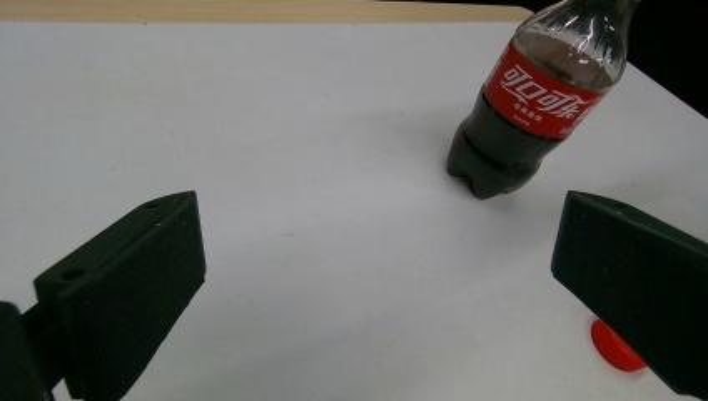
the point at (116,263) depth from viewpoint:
6.1 centimetres.
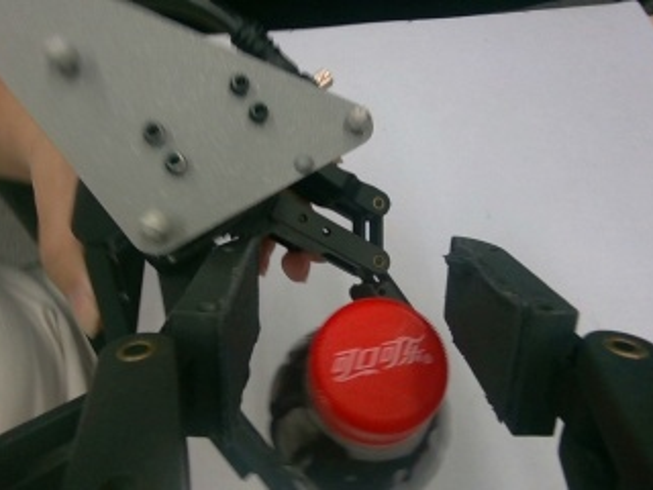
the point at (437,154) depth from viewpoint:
37.7 centimetres.
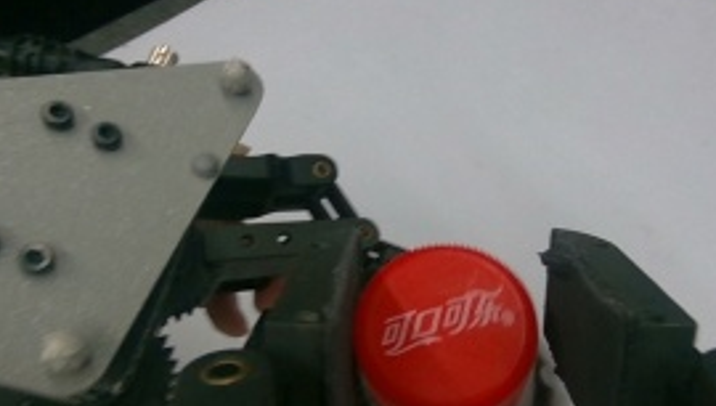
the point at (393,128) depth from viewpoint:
37.4 centimetres.
